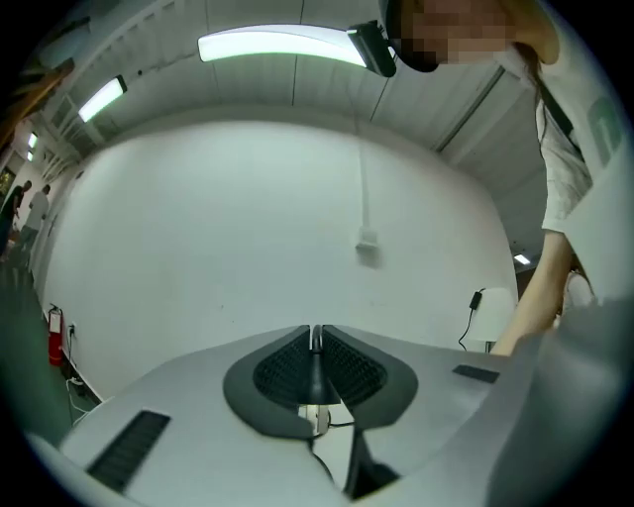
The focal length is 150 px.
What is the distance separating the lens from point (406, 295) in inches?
22.78

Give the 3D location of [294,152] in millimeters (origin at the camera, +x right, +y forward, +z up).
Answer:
(-123, 737, 561)

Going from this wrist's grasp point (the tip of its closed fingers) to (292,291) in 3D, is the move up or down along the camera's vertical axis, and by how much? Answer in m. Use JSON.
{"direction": "down", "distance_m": 0.083}

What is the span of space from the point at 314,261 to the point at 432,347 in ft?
2.195

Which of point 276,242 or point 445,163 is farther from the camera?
point 445,163

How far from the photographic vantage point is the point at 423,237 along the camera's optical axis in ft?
2.282

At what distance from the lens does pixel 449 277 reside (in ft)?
2.136

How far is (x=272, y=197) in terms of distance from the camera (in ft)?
2.049

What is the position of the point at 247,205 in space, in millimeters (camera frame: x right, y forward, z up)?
(-300, 595, 207)

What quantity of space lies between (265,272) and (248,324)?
19.2cm

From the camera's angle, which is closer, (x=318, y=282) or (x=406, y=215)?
(x=318, y=282)

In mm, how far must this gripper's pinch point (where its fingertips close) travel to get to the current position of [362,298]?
481

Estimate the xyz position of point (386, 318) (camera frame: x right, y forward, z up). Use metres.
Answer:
(0.278, 0.535, -0.259)

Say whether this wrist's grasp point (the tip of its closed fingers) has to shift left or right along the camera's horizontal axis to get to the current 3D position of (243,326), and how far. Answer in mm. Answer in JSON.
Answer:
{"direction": "left", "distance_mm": 261}

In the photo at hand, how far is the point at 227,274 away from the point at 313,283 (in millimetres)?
320

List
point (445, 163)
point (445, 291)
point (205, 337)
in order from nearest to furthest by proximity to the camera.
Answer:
point (205, 337), point (445, 291), point (445, 163)

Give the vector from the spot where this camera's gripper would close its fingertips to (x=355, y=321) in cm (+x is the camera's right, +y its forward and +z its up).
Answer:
(13.3, 40.5, -19.8)

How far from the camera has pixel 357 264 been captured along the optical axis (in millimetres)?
585

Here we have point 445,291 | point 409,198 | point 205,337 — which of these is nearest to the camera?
point 205,337

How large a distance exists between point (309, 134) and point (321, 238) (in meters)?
0.751

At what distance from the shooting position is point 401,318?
54.5 cm

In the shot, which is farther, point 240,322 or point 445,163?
point 445,163

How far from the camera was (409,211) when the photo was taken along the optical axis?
0.733m

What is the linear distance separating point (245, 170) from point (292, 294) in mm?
639

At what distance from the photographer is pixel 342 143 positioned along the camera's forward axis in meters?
0.836

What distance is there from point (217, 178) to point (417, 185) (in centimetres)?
117.9

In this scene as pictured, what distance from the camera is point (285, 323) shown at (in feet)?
1.573
